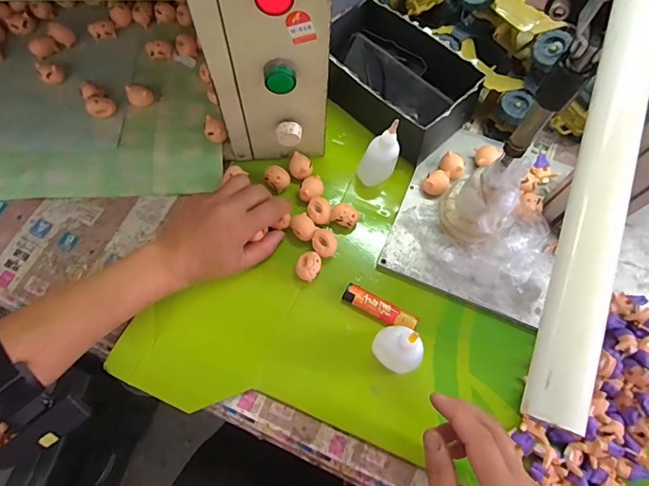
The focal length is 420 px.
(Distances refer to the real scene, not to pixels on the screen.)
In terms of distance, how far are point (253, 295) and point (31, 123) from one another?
0.347 m

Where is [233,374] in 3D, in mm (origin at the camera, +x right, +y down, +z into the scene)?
(-90, 131, 418)

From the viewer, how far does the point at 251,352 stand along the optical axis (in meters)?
0.426

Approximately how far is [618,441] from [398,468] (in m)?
0.200

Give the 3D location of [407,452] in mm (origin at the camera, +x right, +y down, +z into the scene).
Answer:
(78, 196, 397)

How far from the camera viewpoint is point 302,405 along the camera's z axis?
411 mm

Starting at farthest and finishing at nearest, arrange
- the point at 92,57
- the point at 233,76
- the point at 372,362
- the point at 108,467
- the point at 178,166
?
the point at 108,467
the point at 92,57
the point at 178,166
the point at 372,362
the point at 233,76

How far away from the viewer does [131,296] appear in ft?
1.257

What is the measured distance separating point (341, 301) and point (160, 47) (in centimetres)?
38.8

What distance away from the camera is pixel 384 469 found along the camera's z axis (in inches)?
15.51

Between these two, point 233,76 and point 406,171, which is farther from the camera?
point 406,171

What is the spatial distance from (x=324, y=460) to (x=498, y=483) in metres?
0.167

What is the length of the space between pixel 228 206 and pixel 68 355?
0.189m

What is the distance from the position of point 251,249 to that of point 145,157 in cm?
17.6

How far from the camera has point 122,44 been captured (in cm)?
55.5

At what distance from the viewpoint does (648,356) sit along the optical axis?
40.4 cm

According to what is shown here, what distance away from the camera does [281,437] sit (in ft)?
1.323

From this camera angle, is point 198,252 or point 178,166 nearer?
point 198,252

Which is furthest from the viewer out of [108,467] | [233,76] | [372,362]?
[108,467]

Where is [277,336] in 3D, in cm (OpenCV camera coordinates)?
(-4.8, 9.6, 43.2)

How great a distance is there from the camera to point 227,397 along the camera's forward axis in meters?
0.411

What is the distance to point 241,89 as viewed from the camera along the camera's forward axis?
15.31 inches

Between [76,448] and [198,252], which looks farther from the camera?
[76,448]
